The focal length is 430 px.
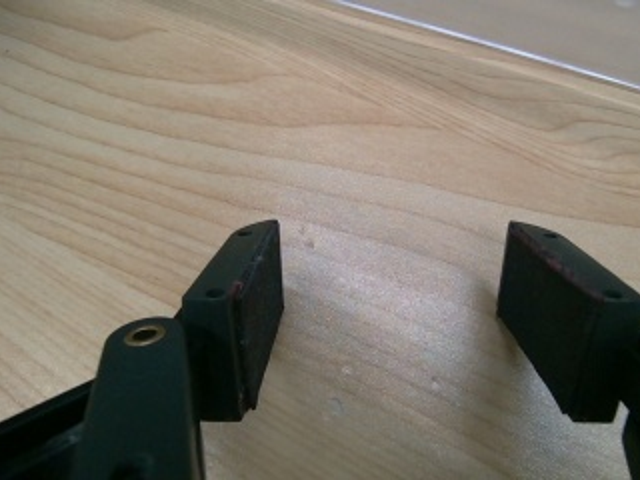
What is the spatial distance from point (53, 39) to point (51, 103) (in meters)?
0.034

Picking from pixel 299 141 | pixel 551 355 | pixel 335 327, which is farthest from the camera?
pixel 299 141

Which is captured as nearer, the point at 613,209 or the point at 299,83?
the point at 613,209

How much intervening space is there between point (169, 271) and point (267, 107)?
6.2 cm

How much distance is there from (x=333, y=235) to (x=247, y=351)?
0.180 ft

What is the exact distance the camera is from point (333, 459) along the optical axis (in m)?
0.092

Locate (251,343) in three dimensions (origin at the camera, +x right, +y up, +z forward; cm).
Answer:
(-1.1, -1.7, 7.1)

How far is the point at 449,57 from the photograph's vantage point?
15.0cm

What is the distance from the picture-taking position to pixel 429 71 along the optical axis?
0.147 metres

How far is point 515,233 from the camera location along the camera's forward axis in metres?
0.085

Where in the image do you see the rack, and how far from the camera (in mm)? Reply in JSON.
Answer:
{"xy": [575, 31], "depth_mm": 133}

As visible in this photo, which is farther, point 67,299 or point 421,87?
point 421,87

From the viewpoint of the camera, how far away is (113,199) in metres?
0.129

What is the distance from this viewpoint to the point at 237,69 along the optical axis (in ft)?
0.502

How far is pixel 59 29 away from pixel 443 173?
0.153 m

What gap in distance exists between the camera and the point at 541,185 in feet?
0.401

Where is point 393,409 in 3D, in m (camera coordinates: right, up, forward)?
(0.017, -0.038, 0.096)

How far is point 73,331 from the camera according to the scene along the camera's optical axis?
11.1 centimetres
